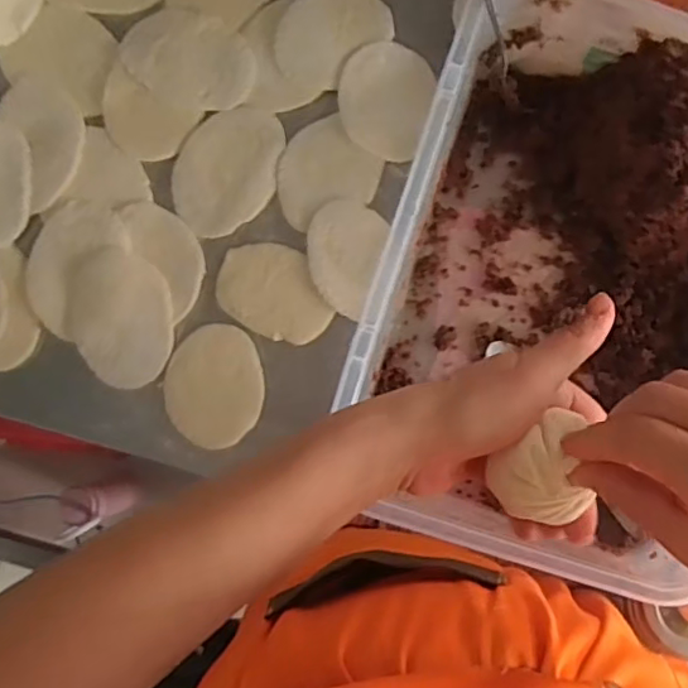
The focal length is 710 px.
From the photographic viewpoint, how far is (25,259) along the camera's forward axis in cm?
58.0

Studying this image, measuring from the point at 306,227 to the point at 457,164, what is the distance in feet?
0.431

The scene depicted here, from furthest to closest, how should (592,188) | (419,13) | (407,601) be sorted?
(419,13), (592,188), (407,601)

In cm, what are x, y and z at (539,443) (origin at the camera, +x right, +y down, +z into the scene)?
(8.7, 4.4, 30.1)

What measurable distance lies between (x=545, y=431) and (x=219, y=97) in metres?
0.406

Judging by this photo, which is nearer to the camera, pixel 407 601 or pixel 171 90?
pixel 407 601

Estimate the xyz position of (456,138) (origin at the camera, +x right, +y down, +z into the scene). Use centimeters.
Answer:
(9.3, -16.3, 56.1)

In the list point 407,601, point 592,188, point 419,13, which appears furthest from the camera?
point 419,13

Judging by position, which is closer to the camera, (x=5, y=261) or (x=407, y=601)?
(x=407, y=601)

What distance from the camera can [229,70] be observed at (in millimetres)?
583

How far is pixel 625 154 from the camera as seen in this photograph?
499 millimetres

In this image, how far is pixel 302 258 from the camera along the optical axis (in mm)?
576

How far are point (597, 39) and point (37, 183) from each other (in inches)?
17.03

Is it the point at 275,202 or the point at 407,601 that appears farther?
the point at 275,202

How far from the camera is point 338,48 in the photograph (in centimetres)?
57.9

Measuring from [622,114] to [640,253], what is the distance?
4.07 inches

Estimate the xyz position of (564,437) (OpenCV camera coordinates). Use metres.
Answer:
(0.100, 0.042, 0.304)

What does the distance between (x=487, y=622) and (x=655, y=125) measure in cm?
35.2

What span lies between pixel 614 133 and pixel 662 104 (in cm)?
4.2

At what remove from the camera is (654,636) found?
49.8 centimetres

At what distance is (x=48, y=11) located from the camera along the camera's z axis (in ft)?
1.959

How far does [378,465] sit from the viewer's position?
29.5cm

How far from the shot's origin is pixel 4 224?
58.1 centimetres
